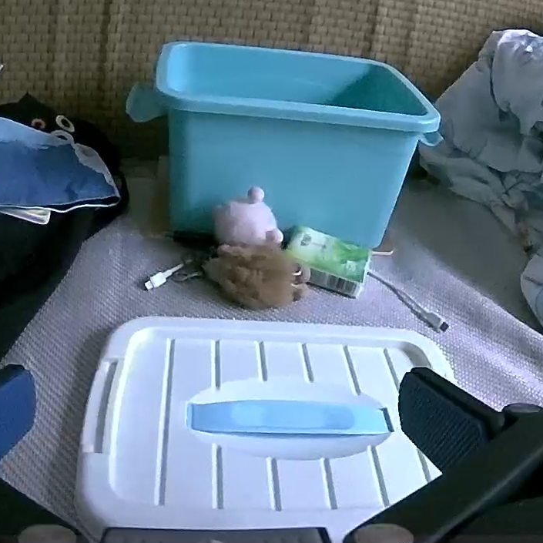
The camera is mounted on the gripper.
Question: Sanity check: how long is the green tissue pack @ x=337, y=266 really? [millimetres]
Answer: ~76 mm

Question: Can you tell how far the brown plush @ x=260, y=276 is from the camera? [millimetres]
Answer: ~463 mm

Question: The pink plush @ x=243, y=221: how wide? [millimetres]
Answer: ~53 mm

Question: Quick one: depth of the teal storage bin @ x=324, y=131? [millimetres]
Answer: ~485 mm

